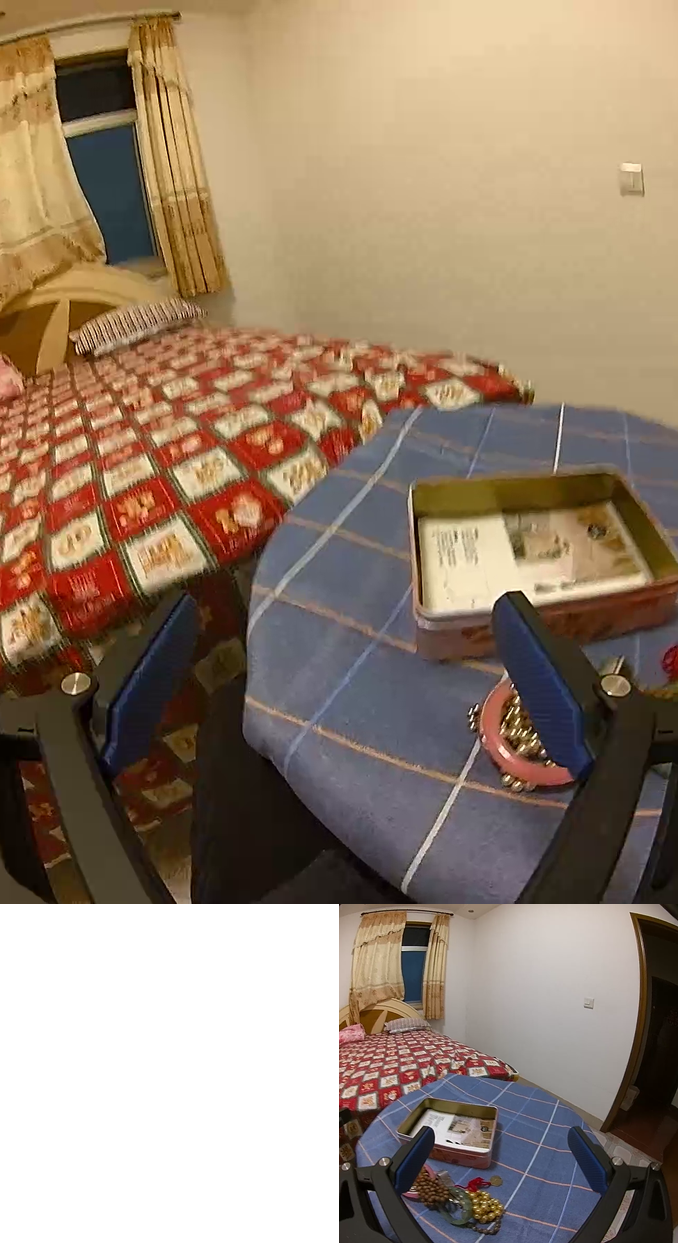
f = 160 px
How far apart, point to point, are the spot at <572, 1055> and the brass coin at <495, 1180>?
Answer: 53.2 in
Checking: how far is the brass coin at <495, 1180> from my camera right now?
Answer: 9.5 in
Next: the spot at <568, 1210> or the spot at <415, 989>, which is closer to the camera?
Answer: the spot at <568, 1210>
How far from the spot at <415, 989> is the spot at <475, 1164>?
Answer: 101.7 in
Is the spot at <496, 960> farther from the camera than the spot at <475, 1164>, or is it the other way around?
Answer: the spot at <496, 960>
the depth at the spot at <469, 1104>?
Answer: 15.2 in
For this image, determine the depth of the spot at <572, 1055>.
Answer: 54.7 in
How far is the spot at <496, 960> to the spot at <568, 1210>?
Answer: 95.3 in
